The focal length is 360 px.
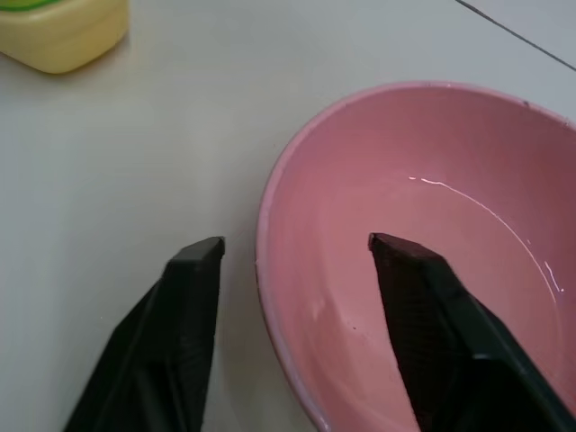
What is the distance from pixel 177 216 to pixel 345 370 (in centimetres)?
8.9

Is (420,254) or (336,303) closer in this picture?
(420,254)

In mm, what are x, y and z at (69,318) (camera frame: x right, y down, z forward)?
(-78, 38, 128)

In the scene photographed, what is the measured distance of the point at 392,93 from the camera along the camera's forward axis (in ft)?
0.406

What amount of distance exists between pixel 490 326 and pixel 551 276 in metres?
0.117

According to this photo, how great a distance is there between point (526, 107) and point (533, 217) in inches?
1.93

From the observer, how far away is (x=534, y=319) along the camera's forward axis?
0.143 metres

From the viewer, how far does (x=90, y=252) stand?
14.1 cm

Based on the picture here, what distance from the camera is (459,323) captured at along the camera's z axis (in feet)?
0.202

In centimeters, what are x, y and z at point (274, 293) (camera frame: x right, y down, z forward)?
(-0.2, 1.9, 8.6)

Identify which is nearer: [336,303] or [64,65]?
[336,303]

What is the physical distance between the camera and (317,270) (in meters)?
0.128

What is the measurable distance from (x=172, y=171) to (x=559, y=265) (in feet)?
0.561

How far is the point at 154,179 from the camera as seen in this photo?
15.8 cm

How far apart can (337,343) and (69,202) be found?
4.85 inches

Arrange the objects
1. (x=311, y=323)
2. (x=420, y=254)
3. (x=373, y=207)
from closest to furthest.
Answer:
(x=420, y=254) < (x=311, y=323) < (x=373, y=207)

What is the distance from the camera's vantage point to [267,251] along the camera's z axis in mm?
90

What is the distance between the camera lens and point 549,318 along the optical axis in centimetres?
14.4

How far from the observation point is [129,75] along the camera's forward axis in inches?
7.10

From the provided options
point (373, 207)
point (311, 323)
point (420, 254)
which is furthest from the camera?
point (373, 207)

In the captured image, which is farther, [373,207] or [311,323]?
[373,207]

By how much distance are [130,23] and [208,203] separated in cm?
11.8

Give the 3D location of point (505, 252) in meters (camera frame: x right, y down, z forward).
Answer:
(0.097, 0.016, 0.153)
